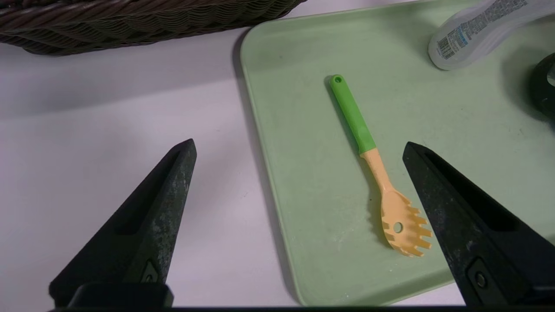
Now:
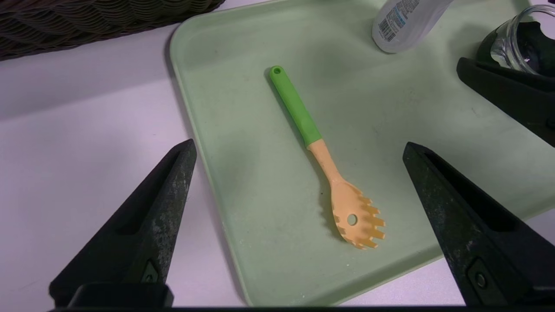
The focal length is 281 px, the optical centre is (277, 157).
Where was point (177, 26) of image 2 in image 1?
[246, 30]
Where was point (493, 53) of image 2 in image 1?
[549, 76]
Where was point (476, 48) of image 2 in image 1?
[530, 70]
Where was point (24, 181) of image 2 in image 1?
[101, 164]
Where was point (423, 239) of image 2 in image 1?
hidden
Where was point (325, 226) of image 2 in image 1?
[372, 232]
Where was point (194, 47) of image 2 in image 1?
[261, 50]
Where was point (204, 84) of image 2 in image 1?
[268, 87]
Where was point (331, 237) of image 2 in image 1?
[377, 242]
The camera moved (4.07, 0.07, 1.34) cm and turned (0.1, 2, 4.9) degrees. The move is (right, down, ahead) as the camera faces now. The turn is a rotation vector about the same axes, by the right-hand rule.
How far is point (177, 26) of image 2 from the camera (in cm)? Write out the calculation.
Same point in image 1: (246, 30)
Lens distortion: small
Corrected for the turn = (246, 30) rotated by (-0.1, -2, -4.9) degrees = (225, 33)
Shift in x = 225 - 177 = 48 px
Pixels from centre = 225 - 277 = -52 px
Depth = (focal length * move right - pixels from centre * move ahead) / shift = (281 * 4.07 - (-52) * 1.34) / 48 = (1143.67 - (-69.68)) / 48 = 1213.35 / 48 = 25.3 cm
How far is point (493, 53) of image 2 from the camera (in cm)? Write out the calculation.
Same point in image 1: (549, 76)
Lens distortion: small
Corrected for the turn = (549, 76) rotated by (-0.1, -2, -4.9) degrees = (523, 57)
Shift in x = 523 - 493 = 30 px
Pixels from centre = 523 - 277 = 246 px
Depth = (focal length * move right - pixels from centre * move ahead) / shift = (281 * 4.07 - 246 * 1.34) / 30 = (1143.67 - 329.64) / 30 = 814.03 / 30 = 27.1 cm
